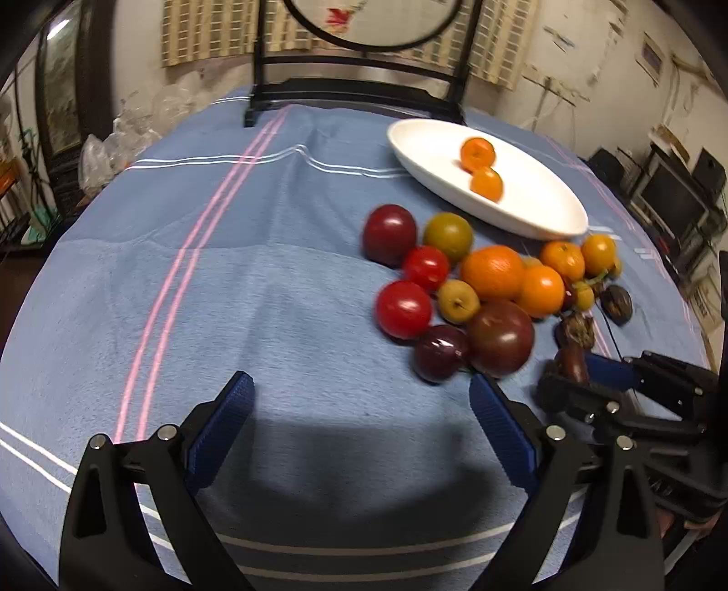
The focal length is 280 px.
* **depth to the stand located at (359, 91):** 37 cm
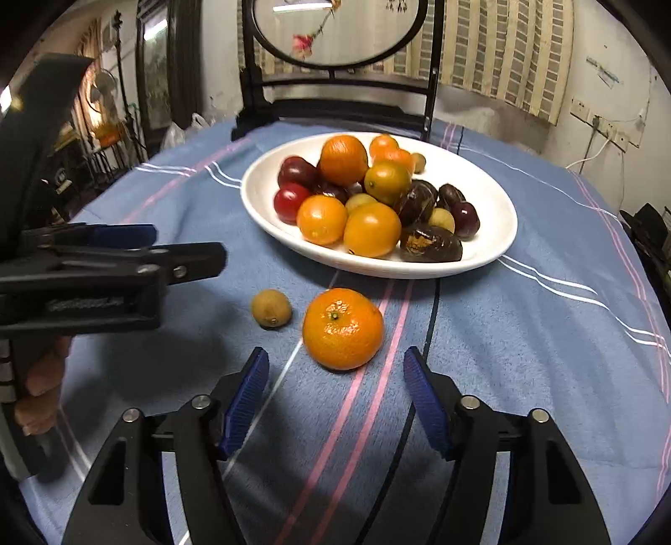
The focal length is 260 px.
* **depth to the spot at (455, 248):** 15 cm
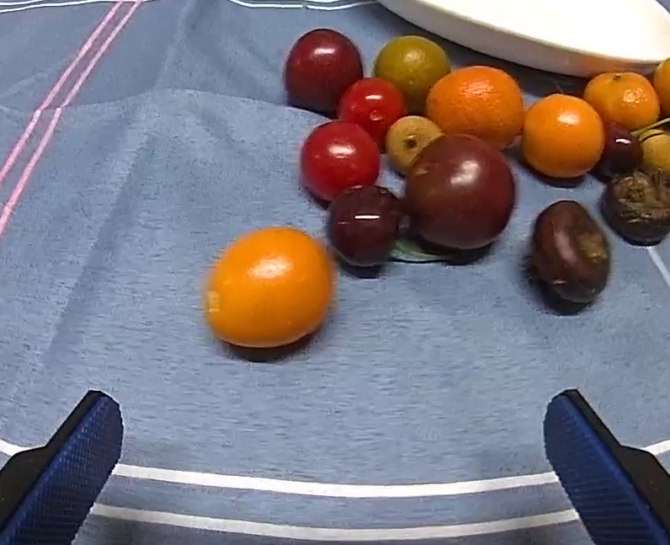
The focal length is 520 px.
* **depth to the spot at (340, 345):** 16 cm
